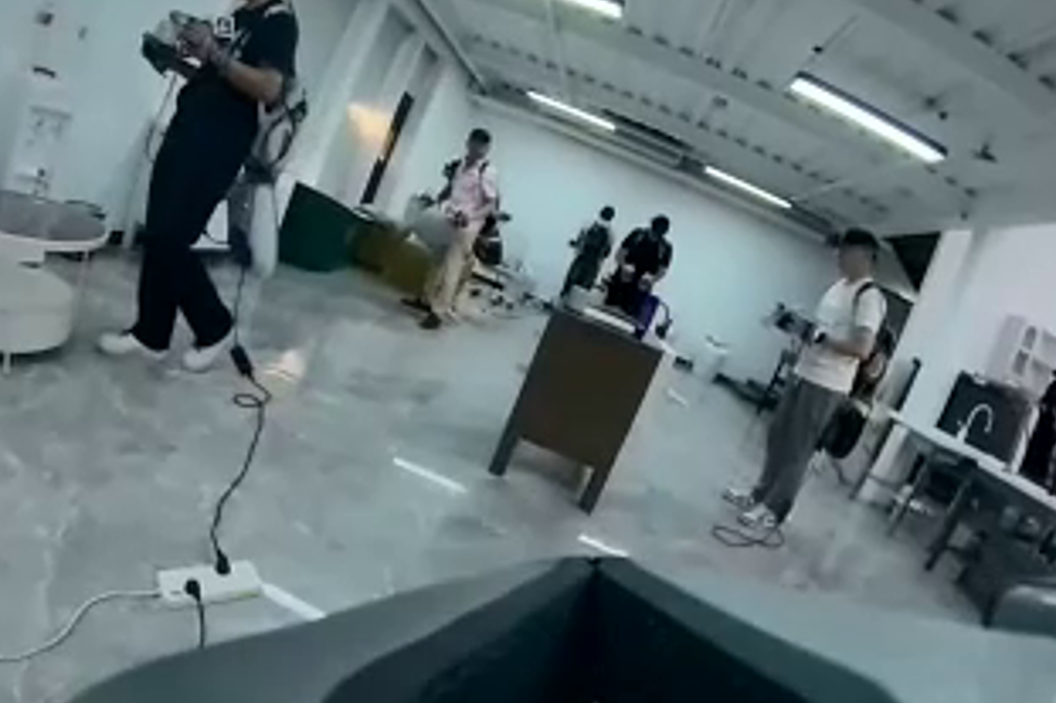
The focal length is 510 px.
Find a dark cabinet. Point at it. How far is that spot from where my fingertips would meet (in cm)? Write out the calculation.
Where the fingertips would meet: pixel (614, 538), depth: about 11.0 cm
Dark cabinet: pixel (582, 399), depth: about 196.2 cm
Forward = object depth - fingertip depth = 196.2 - 11.0 = 185.2 cm
Right of the fingertips: about 0.4 cm
Down from the fingertips: about 32.1 cm
Total distance = sqrt(forward^2 + right^2 + down^2) = sqrt(185.2^2 + 0.4^2 + 32.1^2) = 188.0 cm
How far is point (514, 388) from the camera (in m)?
3.210
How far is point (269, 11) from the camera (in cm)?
142.0
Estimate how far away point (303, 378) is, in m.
2.093
